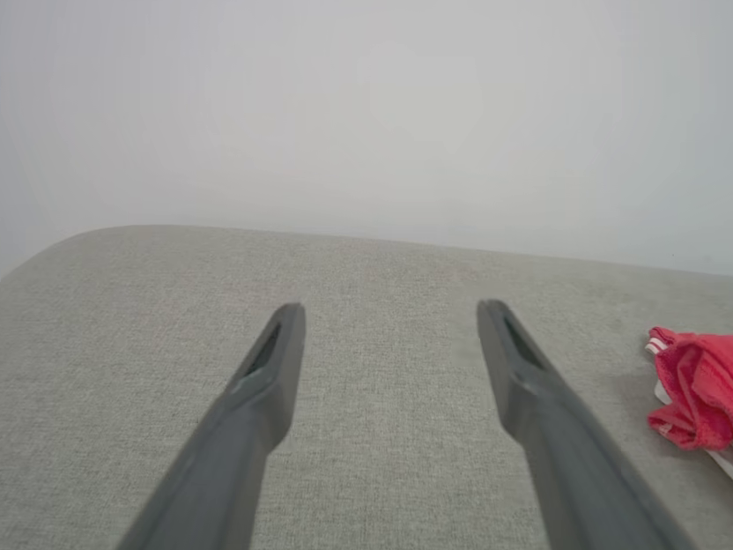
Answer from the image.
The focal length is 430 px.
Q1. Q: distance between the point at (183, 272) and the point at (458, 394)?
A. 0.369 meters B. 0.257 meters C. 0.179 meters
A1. B

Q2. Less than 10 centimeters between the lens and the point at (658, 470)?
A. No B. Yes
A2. A

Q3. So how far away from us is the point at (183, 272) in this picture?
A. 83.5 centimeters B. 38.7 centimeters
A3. B

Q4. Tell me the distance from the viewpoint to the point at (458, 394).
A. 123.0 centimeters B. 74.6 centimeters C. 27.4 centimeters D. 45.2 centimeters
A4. C

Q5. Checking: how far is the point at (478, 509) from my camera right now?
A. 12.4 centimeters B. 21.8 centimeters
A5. B

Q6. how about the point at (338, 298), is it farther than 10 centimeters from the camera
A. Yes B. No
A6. A

